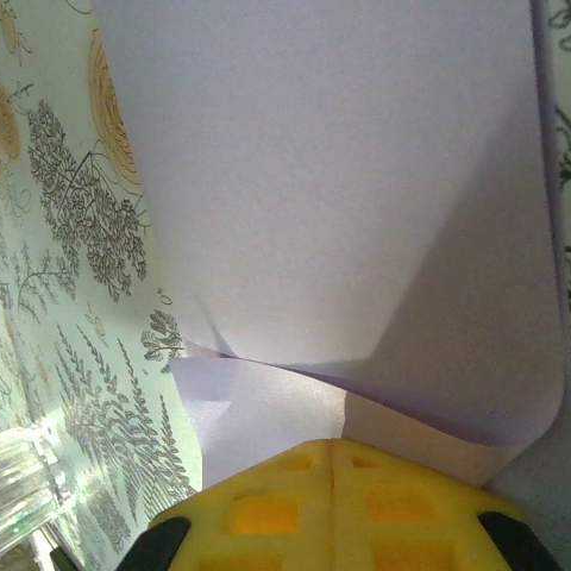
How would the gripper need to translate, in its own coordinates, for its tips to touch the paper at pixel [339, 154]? right: 0.1 cm, up: 6.0 cm, forward: 0.4 cm
